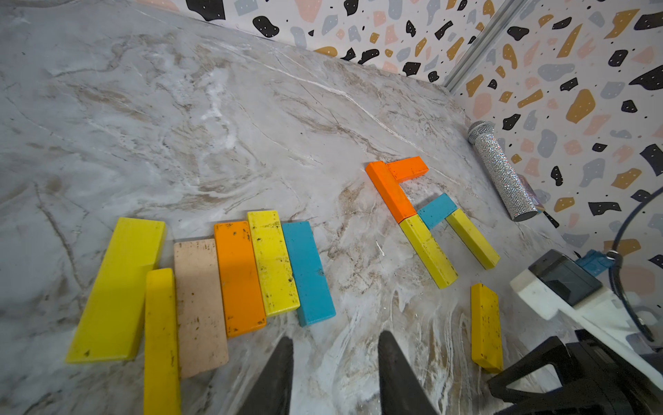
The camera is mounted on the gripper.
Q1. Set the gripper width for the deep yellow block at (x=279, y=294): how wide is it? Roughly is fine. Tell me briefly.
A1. Roughly 28 mm.

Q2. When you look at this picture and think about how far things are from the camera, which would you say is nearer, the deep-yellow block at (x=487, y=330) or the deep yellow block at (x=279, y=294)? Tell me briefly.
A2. Closer: the deep yellow block

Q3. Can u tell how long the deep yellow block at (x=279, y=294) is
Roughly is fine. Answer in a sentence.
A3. My estimate is 88 mm.

